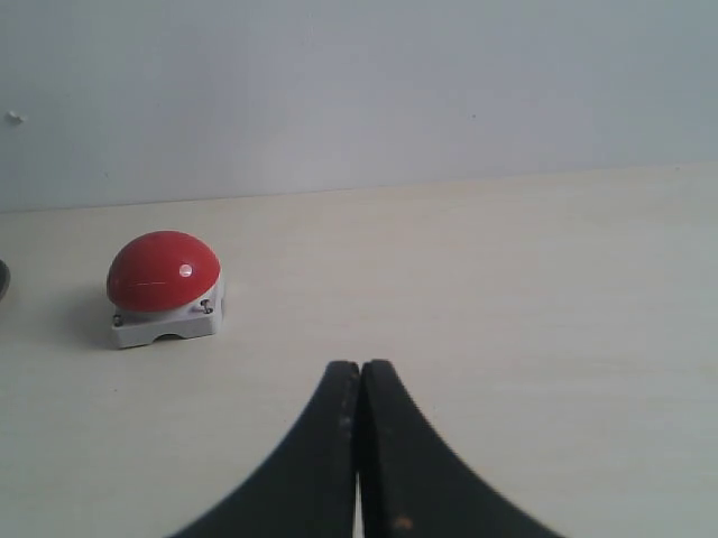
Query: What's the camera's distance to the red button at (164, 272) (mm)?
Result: 436 mm
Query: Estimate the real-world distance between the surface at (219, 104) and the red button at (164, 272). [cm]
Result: 27.8 cm
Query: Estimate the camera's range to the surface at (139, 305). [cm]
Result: 43.7 cm
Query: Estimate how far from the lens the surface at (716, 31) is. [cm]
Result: 57.0 cm
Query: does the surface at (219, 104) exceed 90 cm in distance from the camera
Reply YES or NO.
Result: NO
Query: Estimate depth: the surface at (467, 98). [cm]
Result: 62.2 cm
